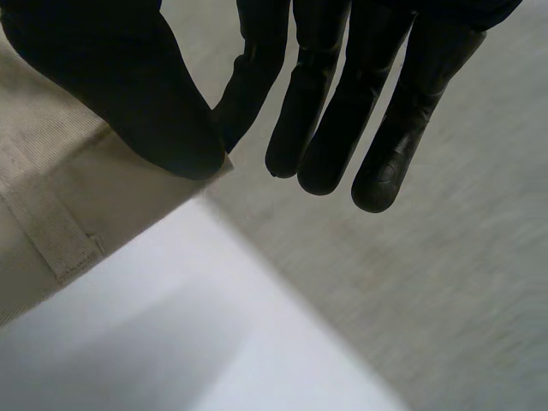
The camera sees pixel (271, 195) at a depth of 614 mm.
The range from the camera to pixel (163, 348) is 386 mm.
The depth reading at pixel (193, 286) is 482 mm.
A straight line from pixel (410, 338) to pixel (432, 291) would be 91 mm long.
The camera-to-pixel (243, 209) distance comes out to 631 mm.
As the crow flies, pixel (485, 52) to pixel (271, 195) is 401 mm.
